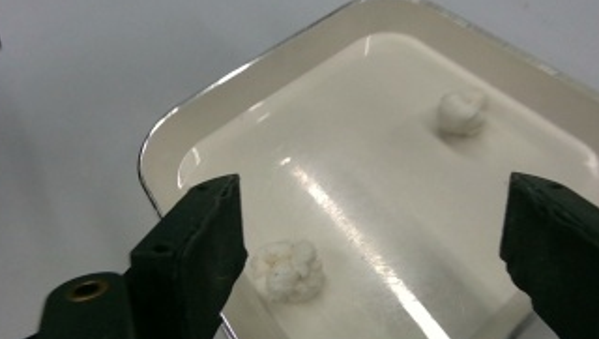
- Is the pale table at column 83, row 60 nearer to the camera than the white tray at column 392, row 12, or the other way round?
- The white tray.
